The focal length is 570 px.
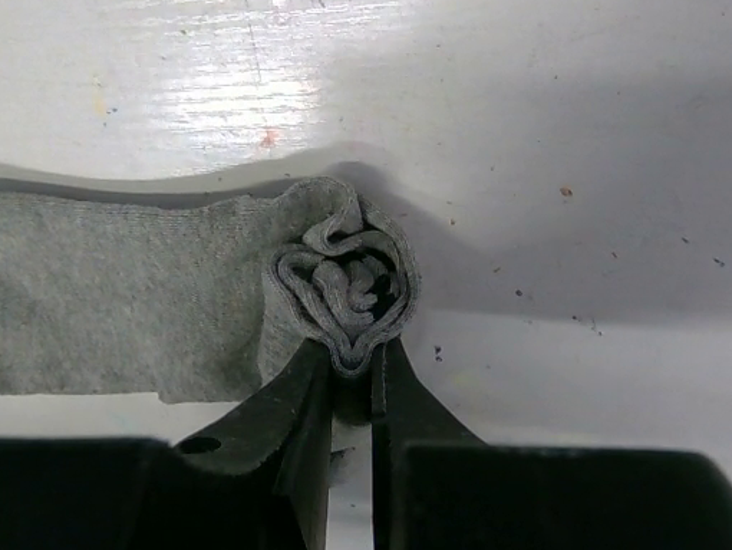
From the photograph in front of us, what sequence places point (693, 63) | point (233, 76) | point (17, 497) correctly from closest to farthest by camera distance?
point (17, 497) → point (693, 63) → point (233, 76)

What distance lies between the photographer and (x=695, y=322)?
14.1 cm

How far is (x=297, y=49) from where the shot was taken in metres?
0.126

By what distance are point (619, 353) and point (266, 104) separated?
0.113 metres

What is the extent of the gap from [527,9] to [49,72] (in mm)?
119

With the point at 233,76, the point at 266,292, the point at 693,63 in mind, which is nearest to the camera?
the point at 693,63

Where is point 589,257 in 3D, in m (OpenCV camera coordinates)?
(0.055, -0.004, 0.138)

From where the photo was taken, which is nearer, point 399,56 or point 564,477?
point 564,477

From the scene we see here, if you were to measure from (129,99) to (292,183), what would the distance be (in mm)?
46

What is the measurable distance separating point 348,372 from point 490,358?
1.90 inches

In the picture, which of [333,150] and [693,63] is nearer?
[693,63]

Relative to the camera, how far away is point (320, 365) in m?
0.115

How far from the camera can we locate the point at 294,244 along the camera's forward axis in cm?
15.0

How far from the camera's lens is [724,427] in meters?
0.158

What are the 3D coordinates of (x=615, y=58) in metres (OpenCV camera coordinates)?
(0.049, -0.043, 0.110)

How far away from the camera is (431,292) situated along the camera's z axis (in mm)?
156

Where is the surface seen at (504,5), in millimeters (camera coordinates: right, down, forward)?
(27, -53, 110)

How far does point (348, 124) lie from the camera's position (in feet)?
0.437

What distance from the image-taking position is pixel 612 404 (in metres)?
0.164

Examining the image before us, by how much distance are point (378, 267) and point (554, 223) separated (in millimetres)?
45

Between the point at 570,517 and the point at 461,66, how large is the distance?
0.105 m

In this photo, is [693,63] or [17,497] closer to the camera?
[17,497]

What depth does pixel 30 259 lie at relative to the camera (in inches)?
7.22
